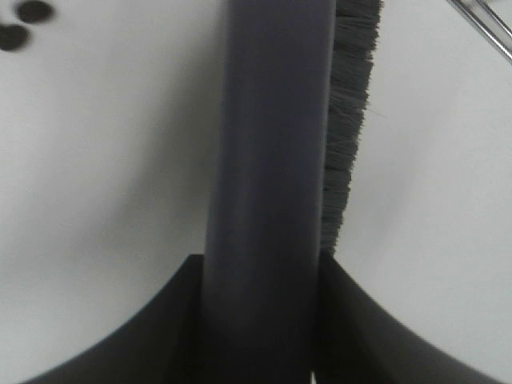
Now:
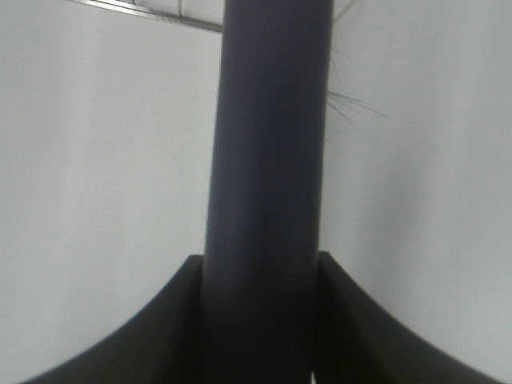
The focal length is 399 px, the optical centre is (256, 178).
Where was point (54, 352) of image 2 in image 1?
out of view
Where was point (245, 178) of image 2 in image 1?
moved
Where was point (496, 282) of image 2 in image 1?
out of view
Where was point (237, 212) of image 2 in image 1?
moved
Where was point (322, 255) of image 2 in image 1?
on the gripper
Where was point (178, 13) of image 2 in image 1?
out of view
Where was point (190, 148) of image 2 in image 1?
[491, 255]
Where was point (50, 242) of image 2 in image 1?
hidden
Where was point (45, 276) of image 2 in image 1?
out of view
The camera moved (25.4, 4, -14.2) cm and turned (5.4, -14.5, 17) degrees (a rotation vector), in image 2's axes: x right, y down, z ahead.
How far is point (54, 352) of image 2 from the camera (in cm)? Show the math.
Same point in image 1: out of view, so can't triangulate
Depth by eye ≈ 31.3 cm
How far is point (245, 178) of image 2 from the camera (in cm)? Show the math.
Same point in image 1: it moved, so can't triangulate
Depth by eye ≈ 9.5 cm
